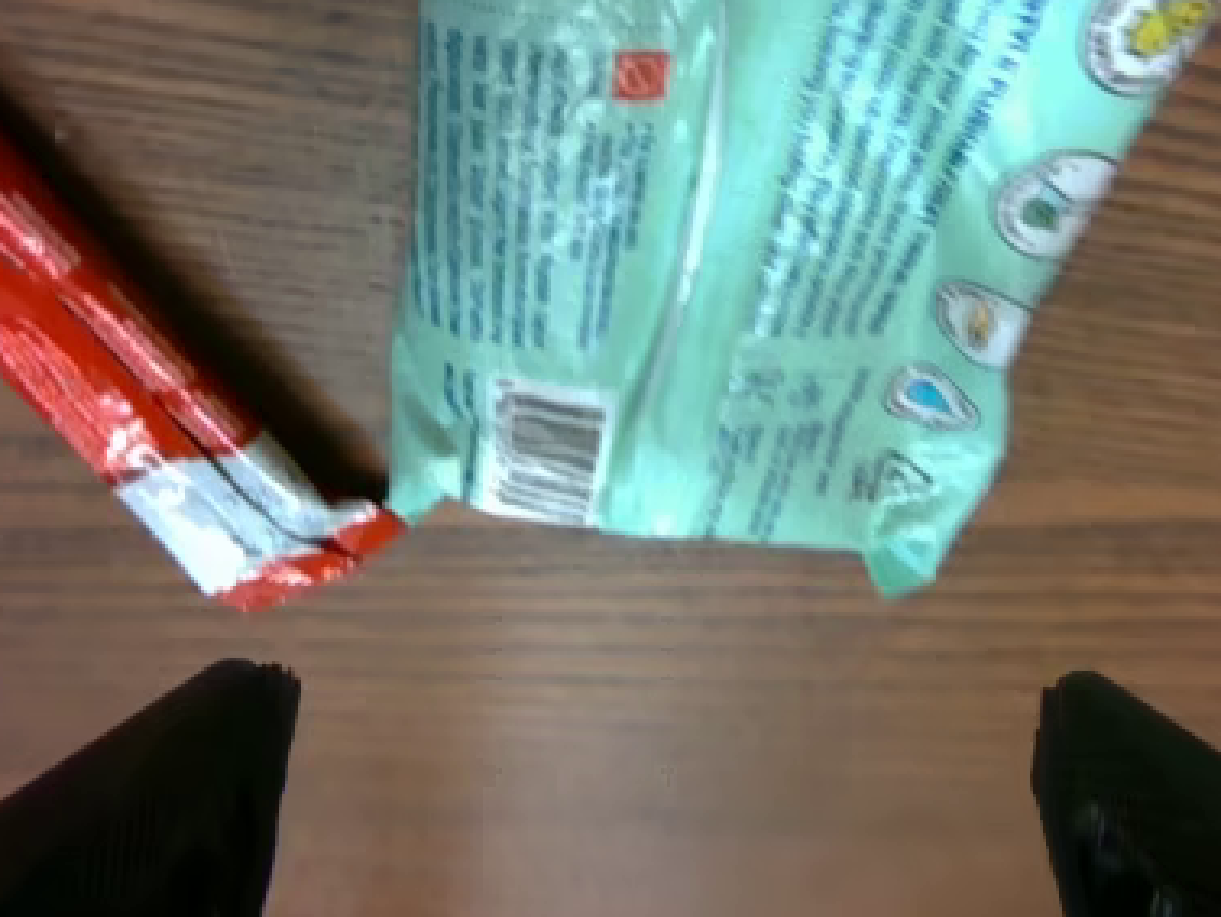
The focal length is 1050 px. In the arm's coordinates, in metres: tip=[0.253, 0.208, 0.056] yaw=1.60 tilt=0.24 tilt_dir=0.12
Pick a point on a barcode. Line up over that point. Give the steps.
Barcode: at (542, 474)
Going straight down, the gripper lands at: (662, 406)
Error right in the image ≈ -0.016 m
Error up in the image ≈ -0.015 m
Image right, in the arm's axes = (cos(yaw), sin(yaw)) = (cos(1.60), sin(1.60)) = (-0.029, 1.000)
Image up, in the arm's axes = (-sin(yaw), cos(yaw)) = (-1.000, -0.029)
Move = error right · image right + error up · image up = -0.016 · (-0.029, 1.000) + (-0.015) · (-1.000, -0.029) = (0.015, -0.016) m
Target = tip + move = (0.253, 0.208) + (0.015, -0.016) = (0.268, 0.192) m
Distance to move = √(0.015² + (-0.016)²) = 0.022 m
Lined up to begin with (within 0.02 m)? 0.022 ≥ 0.02, so no
